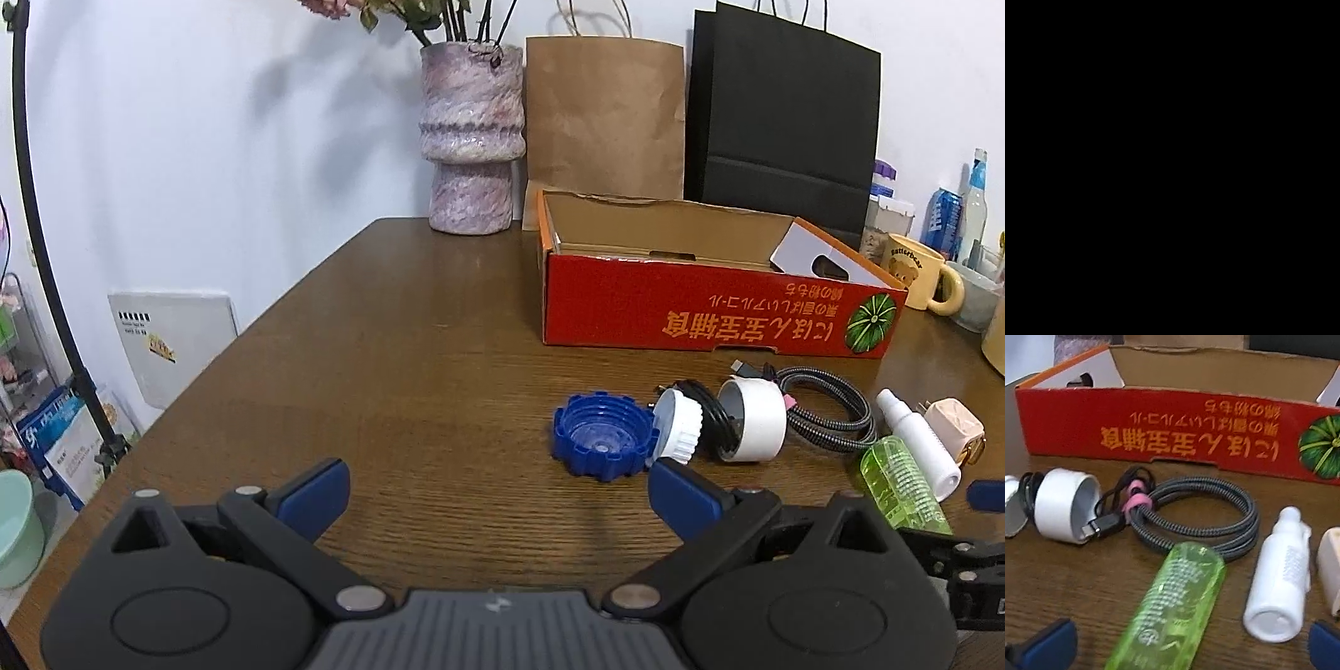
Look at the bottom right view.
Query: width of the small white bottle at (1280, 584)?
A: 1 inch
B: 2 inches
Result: A
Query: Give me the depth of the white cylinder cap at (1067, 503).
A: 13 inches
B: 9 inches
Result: B
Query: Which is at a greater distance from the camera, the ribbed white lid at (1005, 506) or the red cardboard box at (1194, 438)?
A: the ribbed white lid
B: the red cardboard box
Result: B
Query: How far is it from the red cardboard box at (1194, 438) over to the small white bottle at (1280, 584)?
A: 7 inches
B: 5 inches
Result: A
